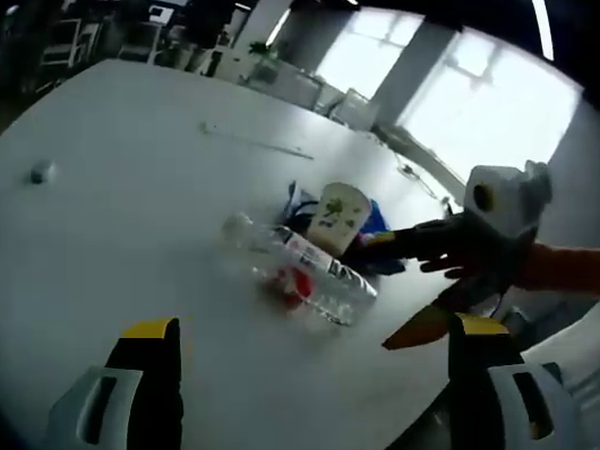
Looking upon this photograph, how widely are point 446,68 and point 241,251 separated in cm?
317.2

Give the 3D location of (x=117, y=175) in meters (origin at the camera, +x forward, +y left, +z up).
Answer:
(0.243, 0.240, 0.062)

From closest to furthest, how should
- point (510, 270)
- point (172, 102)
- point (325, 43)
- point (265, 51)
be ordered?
1. point (510, 270)
2. point (172, 102)
3. point (265, 51)
4. point (325, 43)

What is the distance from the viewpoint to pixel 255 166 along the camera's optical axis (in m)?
0.431

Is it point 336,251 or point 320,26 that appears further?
point 320,26

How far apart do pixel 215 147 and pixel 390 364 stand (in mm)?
444

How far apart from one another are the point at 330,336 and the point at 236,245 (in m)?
0.145

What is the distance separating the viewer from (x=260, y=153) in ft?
1.590

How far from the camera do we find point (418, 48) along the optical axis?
2244 mm

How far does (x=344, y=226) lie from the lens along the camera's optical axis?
288 mm

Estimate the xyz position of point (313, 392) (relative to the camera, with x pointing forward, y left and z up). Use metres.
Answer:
(0.178, -0.010, -0.152)

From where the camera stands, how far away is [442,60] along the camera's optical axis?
6.688ft

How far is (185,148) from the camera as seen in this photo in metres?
0.362

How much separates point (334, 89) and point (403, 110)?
1.475 m

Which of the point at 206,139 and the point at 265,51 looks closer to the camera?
the point at 206,139

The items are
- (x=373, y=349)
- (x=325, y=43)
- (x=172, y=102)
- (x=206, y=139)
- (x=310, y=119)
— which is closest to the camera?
(x=373, y=349)

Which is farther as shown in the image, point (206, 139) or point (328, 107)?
point (328, 107)

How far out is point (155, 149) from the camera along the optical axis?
12.62 inches

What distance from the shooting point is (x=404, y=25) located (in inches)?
95.14

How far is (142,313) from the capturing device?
0.159 metres

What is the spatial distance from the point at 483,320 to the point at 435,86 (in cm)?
311.4

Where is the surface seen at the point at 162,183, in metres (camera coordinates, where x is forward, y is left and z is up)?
(0.278, 0.183, 0.054)

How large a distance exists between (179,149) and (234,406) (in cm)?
37.1
